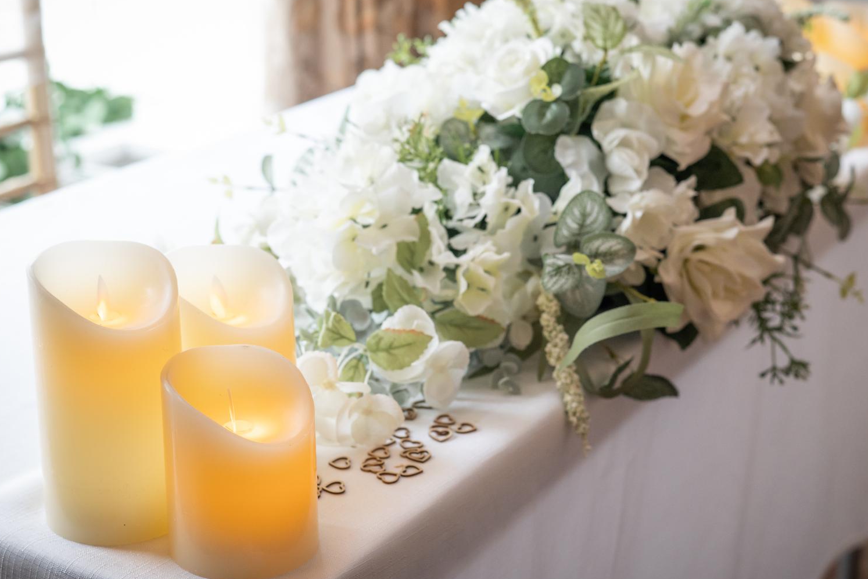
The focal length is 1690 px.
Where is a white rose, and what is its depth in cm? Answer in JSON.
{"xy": [717, 270], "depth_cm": 116.5}
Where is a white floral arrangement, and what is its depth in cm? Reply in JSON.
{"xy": [562, 186], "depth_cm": 117.7}
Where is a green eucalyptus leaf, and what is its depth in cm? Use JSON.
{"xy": [623, 325], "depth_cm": 105.1}
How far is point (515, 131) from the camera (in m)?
1.206
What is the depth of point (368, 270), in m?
1.099
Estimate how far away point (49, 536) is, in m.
0.961
